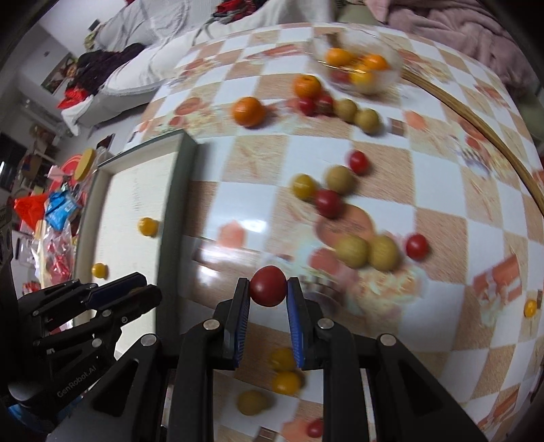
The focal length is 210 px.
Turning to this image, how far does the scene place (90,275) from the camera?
0.24 metres

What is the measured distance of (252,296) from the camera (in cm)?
11.6

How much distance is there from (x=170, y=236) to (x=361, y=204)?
18.1 centimetres

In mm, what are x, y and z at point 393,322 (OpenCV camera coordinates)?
(105, 75, 138)

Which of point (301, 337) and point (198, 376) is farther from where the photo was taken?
point (301, 337)

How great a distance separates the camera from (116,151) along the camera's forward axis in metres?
1.31

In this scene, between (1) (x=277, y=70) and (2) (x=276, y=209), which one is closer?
(2) (x=276, y=209)

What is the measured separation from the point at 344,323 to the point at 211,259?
13.4cm

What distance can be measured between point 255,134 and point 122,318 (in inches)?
8.75

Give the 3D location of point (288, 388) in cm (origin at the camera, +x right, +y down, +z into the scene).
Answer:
(1.7, 12.5, 13.3)

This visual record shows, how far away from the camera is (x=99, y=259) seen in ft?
0.81

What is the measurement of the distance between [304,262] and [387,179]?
11.1 cm

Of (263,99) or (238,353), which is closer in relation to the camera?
(238,353)

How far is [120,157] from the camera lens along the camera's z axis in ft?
0.84

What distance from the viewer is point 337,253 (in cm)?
15.3

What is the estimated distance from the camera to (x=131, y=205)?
0.25 metres

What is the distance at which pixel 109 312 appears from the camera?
0.10 meters

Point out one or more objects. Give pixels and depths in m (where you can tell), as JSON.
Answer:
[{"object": "red tomato", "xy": [268, 286], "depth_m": 0.112}, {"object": "table", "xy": [442, 190], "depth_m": 0.149}, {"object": "glass bowl", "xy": [360, 69]}]
